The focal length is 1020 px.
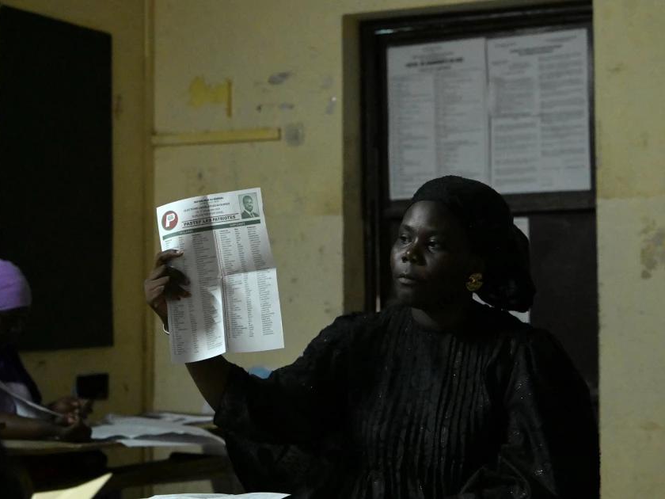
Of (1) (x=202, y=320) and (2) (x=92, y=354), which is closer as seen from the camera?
(1) (x=202, y=320)

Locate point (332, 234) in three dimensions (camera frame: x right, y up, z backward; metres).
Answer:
(0.00, 0.06, -4.17)

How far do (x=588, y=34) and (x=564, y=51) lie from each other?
111 millimetres

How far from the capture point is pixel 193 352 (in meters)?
2.04

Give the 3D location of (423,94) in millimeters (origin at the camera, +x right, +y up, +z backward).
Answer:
(377, 638, -4211)

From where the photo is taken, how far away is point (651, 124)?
363 cm

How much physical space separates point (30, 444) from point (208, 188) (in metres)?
1.72

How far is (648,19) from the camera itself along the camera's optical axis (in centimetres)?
364

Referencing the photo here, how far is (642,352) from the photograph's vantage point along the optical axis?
359cm

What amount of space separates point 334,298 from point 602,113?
1.28 metres

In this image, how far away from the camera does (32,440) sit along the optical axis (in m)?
3.09

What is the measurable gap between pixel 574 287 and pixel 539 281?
0.14 meters

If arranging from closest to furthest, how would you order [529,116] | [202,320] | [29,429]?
[202,320], [29,429], [529,116]

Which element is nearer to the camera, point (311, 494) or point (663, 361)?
point (311, 494)

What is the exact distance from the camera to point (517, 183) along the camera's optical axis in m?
4.06

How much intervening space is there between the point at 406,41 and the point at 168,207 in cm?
243

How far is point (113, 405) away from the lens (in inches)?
173

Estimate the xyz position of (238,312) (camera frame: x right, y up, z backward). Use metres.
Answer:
(-0.19, -0.12, -2.02)

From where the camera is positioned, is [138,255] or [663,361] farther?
[138,255]

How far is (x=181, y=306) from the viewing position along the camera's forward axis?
80.6 inches

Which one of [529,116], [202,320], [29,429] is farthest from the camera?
[529,116]

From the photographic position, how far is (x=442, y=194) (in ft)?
6.82

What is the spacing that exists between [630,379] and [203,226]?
83.3 inches
